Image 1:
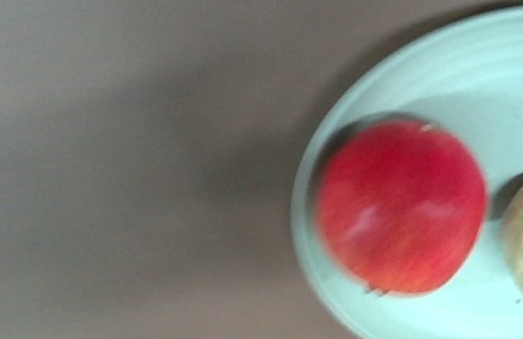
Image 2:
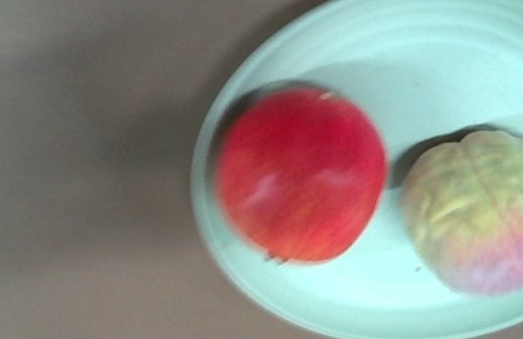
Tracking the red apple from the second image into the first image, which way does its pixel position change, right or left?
right
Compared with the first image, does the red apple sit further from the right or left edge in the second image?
right
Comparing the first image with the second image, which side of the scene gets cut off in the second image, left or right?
left
